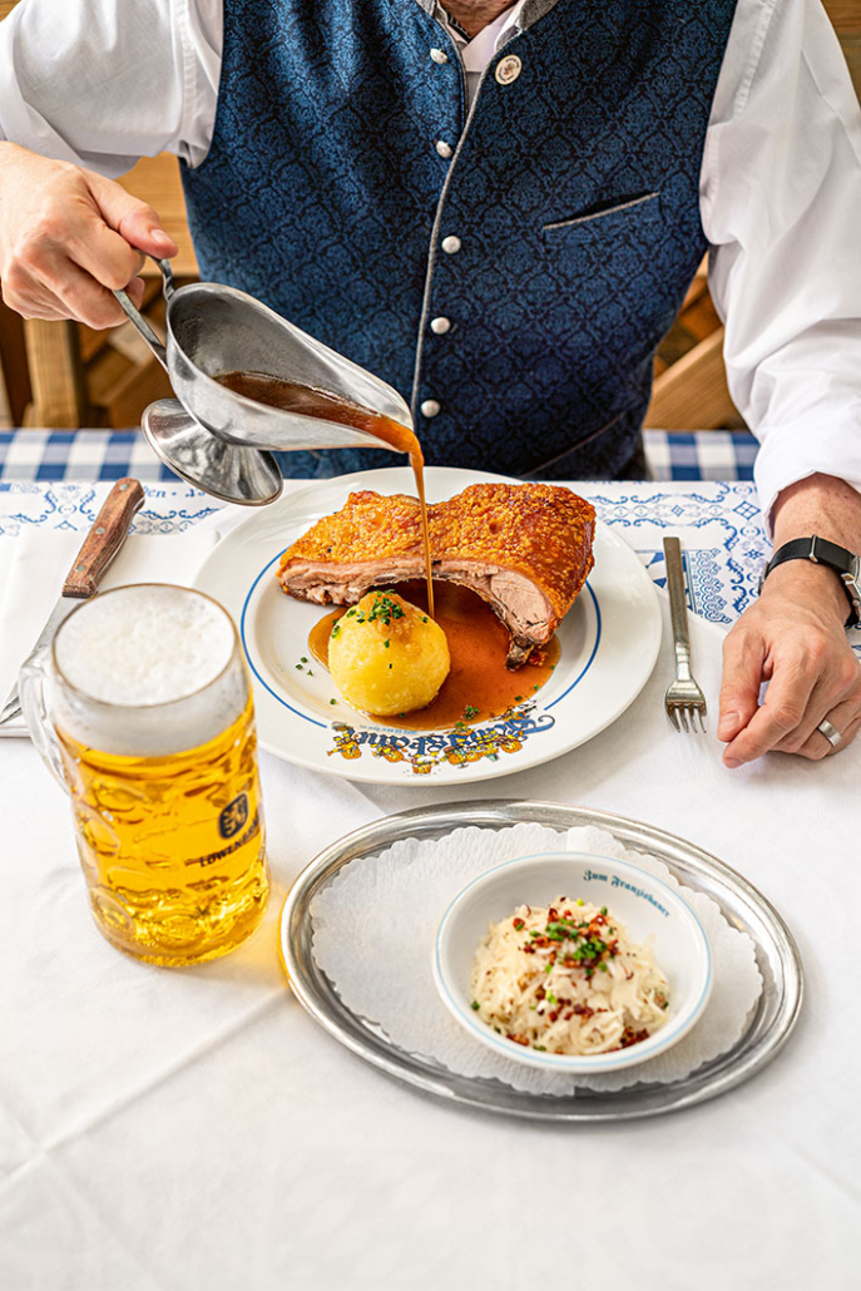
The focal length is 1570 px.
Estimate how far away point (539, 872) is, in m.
0.816
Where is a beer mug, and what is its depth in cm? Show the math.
Position in the image: (156, 767)
Edge pixels: (119, 589), (194, 960)
Apparent size = sqrt((194 - 119)**2 + (960 - 589)**2) = 379 px
Physical size ~ 17.9 cm
Depth = focal length * physical size / apparent size = 1570 * 17.9 / 379 = 74.2 cm
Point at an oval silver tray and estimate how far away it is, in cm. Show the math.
Position in the image: (494, 1091)
Edge pixels: (282, 933), (801, 998)
Apparent size = sqrt((801 - 282)**2 + (998 - 933)**2) = 523 px
Physical size ~ 26.5 cm
Depth = focal length * physical size / apparent size = 1570 * 26.5 / 523 = 79.6 cm
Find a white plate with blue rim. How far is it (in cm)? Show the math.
Position in the image: (424, 757)
Edge pixels: (196, 583), (644, 683)
Apparent size = sqrt((644 - 196)**2 + (683 - 583)**2) = 459 px
Physical size ~ 29.0 cm
Depth = focal length * physical size / apparent size = 1570 * 29.0 / 459 = 99.2 cm
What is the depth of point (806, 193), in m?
1.183
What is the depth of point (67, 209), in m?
0.945
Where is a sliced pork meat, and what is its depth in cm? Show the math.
Position in the image: (464, 552)
Edge pixels: (286, 552), (590, 554)
Apparent size = sqrt((590 - 286)**2 + (554 - 552)**2) = 304 px
Physical size ~ 20.6 cm
Depth = focal length * physical size / apparent size = 1570 * 20.6 / 304 = 106.4 cm
